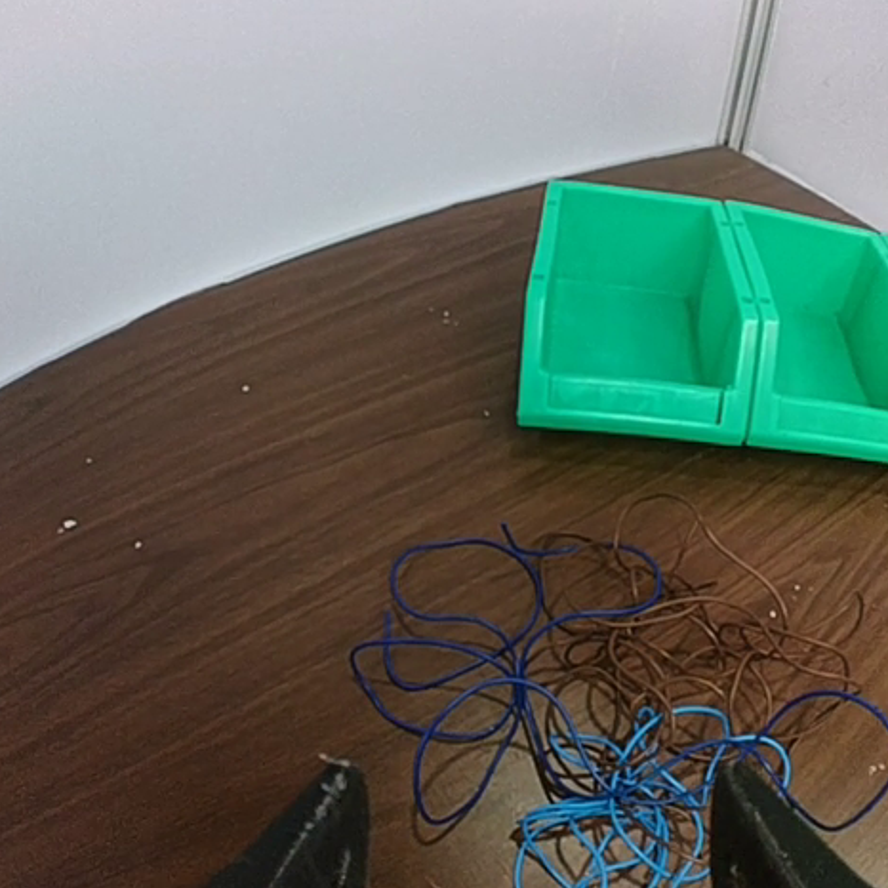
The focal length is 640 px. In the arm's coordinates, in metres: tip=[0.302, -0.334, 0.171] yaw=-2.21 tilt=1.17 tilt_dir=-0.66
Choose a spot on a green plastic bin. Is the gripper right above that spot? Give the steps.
Green plastic bin: at (641, 313)
Where the gripper would land: (517, 885)
Error right in the picture ≈ 0.076 m
Error up in the picture ≈ 0.349 m
Picture right, in the arm's axes = (cos(yaw), sin(yaw)) = (cos(-2.21), sin(-2.21)) = (-0.597, -0.803)
Picture up, in the arm's axes = (-sin(yaw), cos(yaw)) = (0.803, -0.597)
Move = error right × picture right + error up × picture up = 0.076 × (-0.597, -0.803) + 0.349 × (0.803, -0.597) = (0.235, -0.269) m
New position = tip + move = (0.302, -0.334) + (0.235, -0.269) = (0.537, -0.603) m
Length of the move = √(0.235² + (-0.269)²) = 0.357 m
Lined up (within 0.02 m)? 0.357 ≥ 0.02, so no
